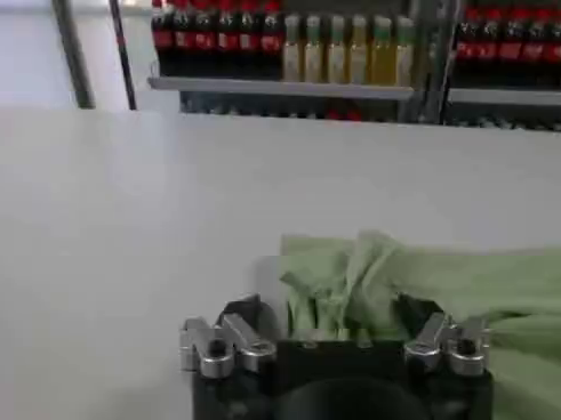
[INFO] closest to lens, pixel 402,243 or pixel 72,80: Pixel 402,243
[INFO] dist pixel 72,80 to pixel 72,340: 208 cm
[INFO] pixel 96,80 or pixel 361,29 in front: Pixel 361,29
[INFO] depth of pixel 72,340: 22 cm
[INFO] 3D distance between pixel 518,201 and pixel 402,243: 16 cm
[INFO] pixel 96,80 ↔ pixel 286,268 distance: 208 cm
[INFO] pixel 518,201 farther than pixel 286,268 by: 10 cm
